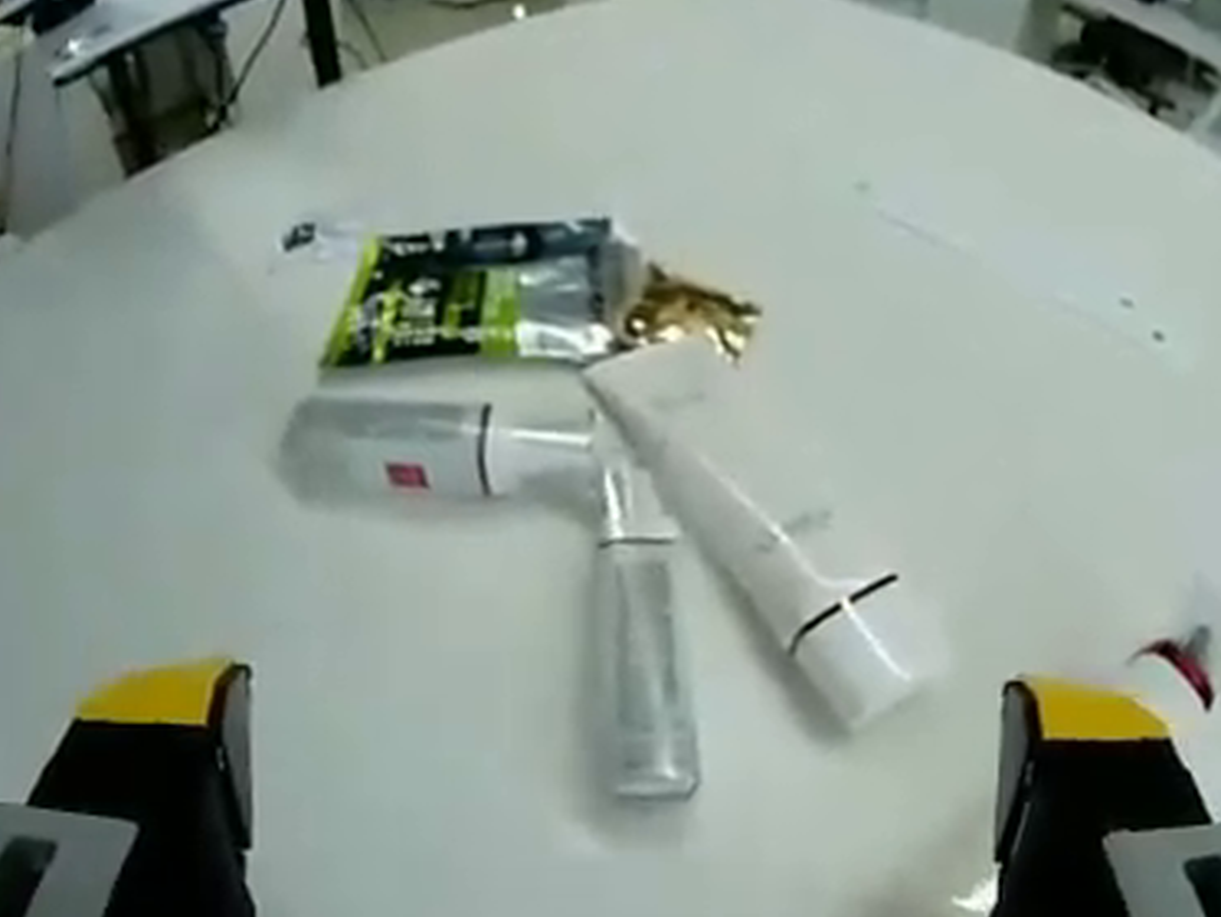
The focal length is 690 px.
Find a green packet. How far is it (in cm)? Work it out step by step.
Position in the image: (528, 289)
Edges: (350, 297), (641, 289)
Size in pixels = √((641 - 350)² + (297 - 289)²) = 291 px
Actual size ≈ 15.6 cm
Depth = focal length · actual size / size in pixels = 690 · 15.6 / 291 = 37.0 cm
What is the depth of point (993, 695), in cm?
19.6
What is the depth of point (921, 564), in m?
0.24
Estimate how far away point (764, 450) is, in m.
0.25
